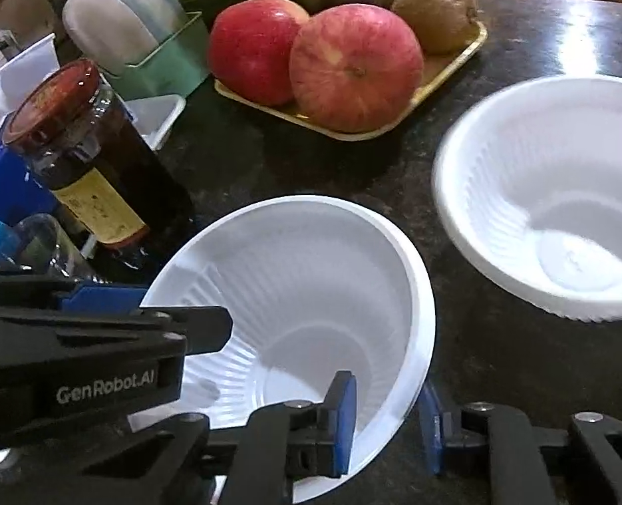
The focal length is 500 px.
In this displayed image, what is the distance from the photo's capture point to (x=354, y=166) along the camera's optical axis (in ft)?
0.984

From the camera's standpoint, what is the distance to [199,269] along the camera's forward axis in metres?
0.192

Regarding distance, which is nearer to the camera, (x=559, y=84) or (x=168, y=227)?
(x=559, y=84)

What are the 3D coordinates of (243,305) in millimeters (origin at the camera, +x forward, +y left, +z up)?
(198, 27, -21)

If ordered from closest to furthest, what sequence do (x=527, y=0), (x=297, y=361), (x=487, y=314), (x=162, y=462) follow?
(x=162, y=462), (x=297, y=361), (x=487, y=314), (x=527, y=0)

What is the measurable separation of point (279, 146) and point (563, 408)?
0.244 metres

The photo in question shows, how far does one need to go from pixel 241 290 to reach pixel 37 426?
0.362ft

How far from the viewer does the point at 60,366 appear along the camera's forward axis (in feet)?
0.323

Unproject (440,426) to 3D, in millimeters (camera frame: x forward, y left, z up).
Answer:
(91, -25, -34)

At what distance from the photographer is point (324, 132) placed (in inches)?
12.17

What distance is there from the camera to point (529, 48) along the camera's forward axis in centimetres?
31.1

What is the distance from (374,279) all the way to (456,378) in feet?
0.235

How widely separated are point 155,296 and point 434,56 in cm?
24.9

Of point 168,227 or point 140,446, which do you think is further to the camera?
point 168,227

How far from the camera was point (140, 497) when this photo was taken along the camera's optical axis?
0.061 m

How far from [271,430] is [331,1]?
1.184 feet

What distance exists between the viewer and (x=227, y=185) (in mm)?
333

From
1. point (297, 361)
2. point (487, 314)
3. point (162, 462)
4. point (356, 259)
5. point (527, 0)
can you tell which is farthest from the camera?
point (527, 0)

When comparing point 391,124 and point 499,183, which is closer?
point 499,183

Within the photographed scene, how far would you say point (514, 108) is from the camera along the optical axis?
20.5 centimetres

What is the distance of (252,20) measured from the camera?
0.982 ft

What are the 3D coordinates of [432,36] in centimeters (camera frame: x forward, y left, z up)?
(30.9, -7.8, 14.8)

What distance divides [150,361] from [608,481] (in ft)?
0.375
